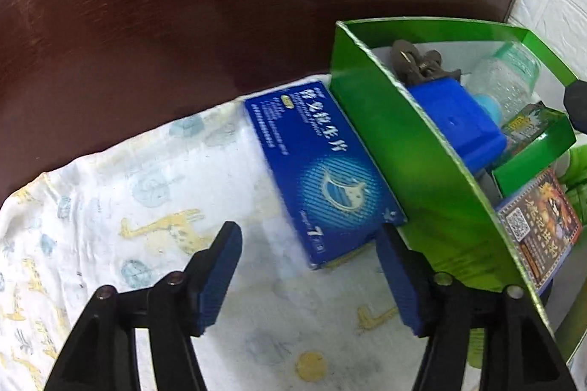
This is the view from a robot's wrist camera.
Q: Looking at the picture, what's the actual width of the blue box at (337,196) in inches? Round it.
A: 2
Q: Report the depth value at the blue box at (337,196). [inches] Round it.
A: 6
